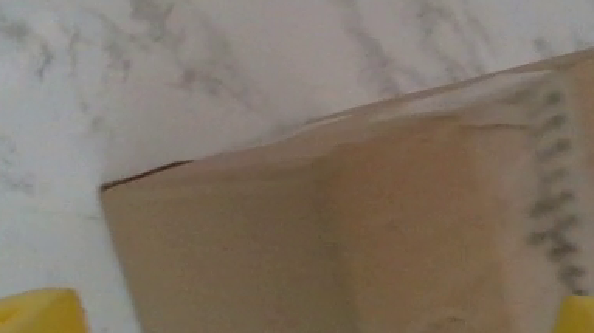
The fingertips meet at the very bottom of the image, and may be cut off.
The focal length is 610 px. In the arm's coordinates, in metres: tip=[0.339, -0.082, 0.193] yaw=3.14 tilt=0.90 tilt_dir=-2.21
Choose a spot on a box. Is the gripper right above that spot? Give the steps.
Box: at (348, 285)
Where the gripper would land: (41, 263)
Offset right in the picture ≈ 0.024 m
Offset up in the picture ≈ 0.003 m
Picture right, in the arm's axes = (cos(yaw), sin(yaw)) = (cos(3.14), sin(3.14)) = (-1.000, 0.002)
Picture up, in the arm's axes = (-sin(yaw), cos(yaw)) = (-0.002, -1.000)
Move = offset right × picture right + offset up × picture up = 0.024 × (-1.000, 0.002) + 0.003 × (-0.002, -1.000) = (-0.024, -0.003) m
New position = tip + move = (0.339, -0.082) + (-0.024, -0.003) = (0.315, -0.085) m
Distance to move = √((-0.024)² + (-0.003)²) = 0.024 m
Lined up (within 0.02 m)? 0.024 ≥ 0.02, so no
